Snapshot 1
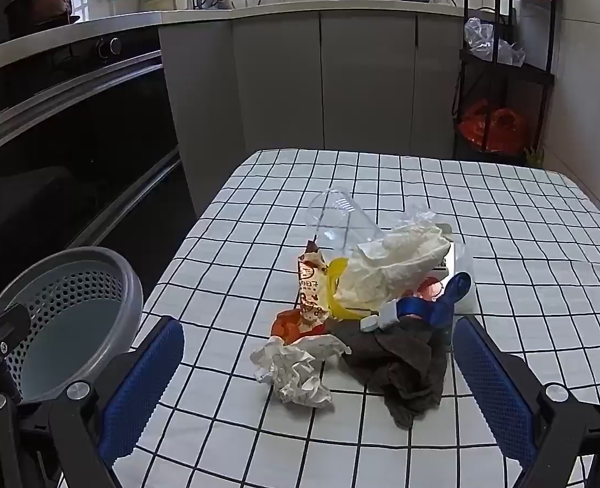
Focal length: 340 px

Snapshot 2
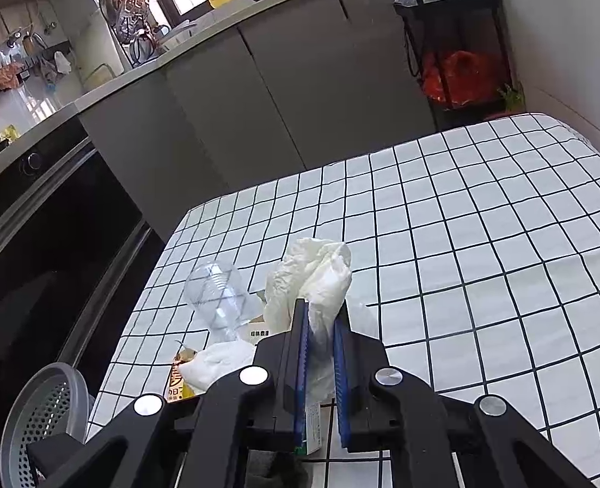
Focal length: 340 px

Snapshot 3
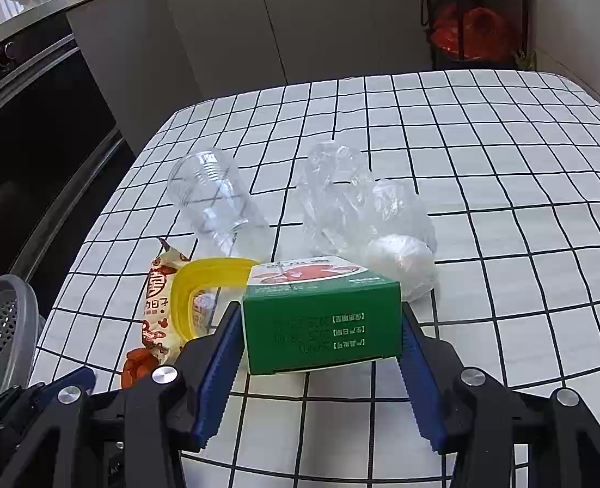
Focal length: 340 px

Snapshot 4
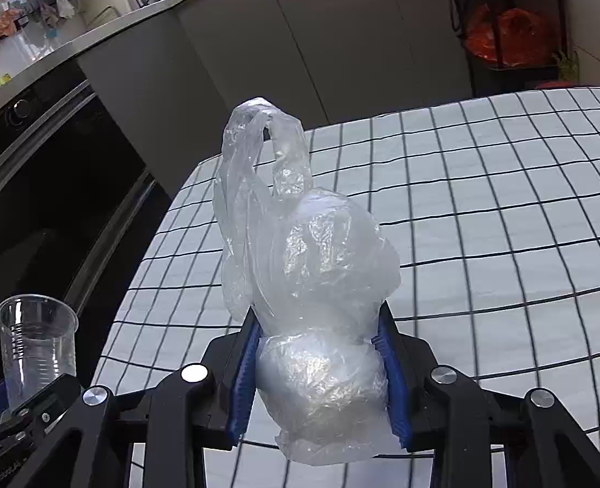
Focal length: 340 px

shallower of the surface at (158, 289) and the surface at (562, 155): surface at (562, 155)
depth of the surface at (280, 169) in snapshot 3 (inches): 13.3
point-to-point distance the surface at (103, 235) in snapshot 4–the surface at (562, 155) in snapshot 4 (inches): 32.5
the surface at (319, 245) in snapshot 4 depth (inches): 4.0
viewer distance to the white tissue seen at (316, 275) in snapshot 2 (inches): 5.2
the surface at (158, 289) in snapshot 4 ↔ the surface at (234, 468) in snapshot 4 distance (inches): 8.9
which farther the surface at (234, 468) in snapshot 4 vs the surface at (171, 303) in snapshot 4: surface at (171, 303) in snapshot 4
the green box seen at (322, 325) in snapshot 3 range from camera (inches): 3.9
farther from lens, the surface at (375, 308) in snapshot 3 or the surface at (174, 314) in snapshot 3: surface at (174, 314) in snapshot 3
